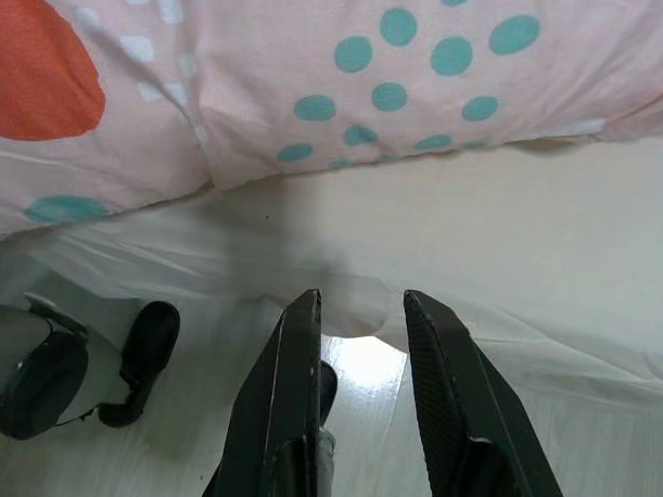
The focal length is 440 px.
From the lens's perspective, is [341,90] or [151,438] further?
[151,438]

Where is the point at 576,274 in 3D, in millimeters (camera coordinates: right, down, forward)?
(139, 14, 248)

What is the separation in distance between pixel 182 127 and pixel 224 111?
1.7 centimetres

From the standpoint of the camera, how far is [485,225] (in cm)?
24.6

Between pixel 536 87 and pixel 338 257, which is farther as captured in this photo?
pixel 338 257

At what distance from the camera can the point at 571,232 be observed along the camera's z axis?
0.250 metres

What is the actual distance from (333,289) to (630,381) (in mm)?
197

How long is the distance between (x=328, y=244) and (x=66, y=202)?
127 millimetres

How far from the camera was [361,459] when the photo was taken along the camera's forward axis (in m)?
0.819

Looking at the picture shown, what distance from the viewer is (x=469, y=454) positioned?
68 mm

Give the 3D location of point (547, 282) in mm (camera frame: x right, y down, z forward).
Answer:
(122, 19, 247)

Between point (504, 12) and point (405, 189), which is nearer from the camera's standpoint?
point (504, 12)

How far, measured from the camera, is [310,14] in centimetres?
15.0

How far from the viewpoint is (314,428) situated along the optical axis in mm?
71

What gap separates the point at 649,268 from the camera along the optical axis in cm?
25.3

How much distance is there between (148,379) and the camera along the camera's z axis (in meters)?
0.806

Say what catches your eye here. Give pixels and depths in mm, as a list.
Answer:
- pillow [339,88]: 167 mm

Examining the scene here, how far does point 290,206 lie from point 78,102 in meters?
0.113
